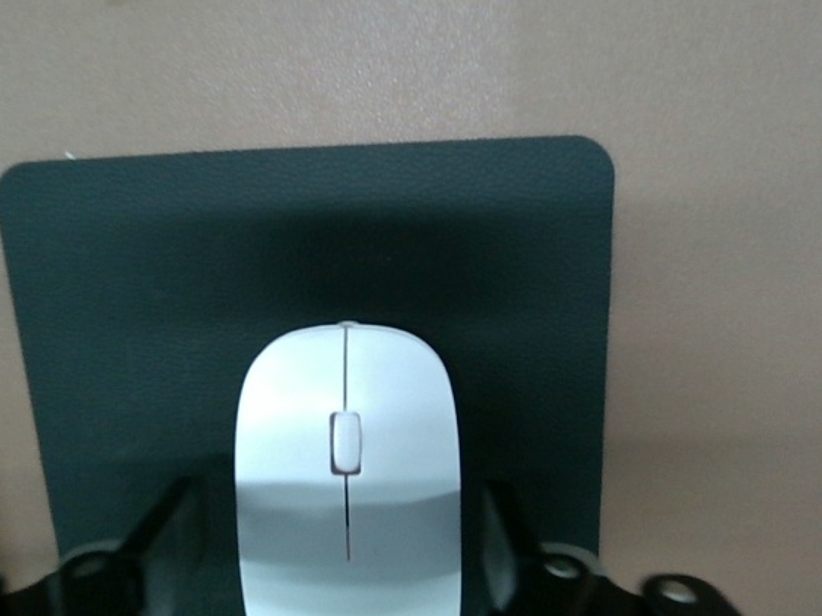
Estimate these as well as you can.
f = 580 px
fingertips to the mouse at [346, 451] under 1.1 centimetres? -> Nope
